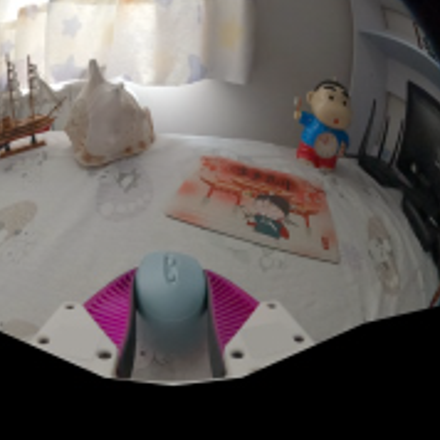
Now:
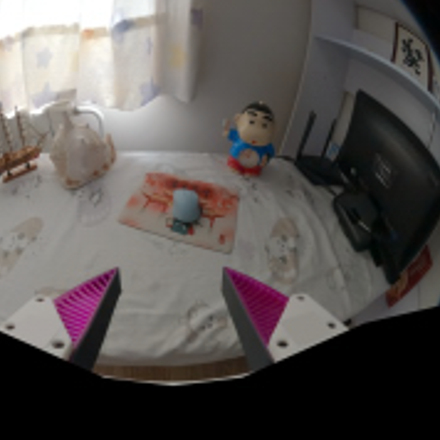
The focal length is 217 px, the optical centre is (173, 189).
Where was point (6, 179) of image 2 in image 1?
[2, 154]
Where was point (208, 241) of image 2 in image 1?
[310, 246]
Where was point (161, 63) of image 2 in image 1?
[210, 40]
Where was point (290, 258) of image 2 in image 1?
[390, 263]
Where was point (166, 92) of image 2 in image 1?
[214, 76]
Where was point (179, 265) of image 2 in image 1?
[280, 287]
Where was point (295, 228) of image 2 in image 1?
[384, 229]
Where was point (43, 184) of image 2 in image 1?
[49, 161]
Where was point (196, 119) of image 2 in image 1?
[248, 111]
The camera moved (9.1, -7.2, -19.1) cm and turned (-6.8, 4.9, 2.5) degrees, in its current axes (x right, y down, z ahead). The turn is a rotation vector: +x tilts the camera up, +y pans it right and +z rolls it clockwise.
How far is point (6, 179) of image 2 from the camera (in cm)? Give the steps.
Match in image 1: (2, 154)
Lens distortion: too large to triangulate
Depth by eye ~ 51.8 cm
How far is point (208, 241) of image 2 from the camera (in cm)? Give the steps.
Match in image 1: (310, 246)
Lens distortion: too large to triangulate
Depth by eye ~ 45.5 cm
